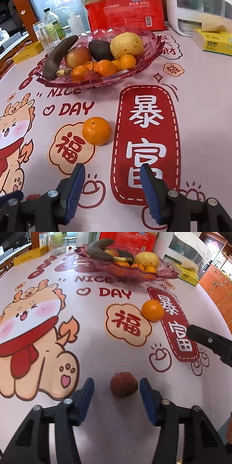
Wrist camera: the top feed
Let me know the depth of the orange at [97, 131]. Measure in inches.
7.2
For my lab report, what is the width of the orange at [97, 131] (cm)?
4.1
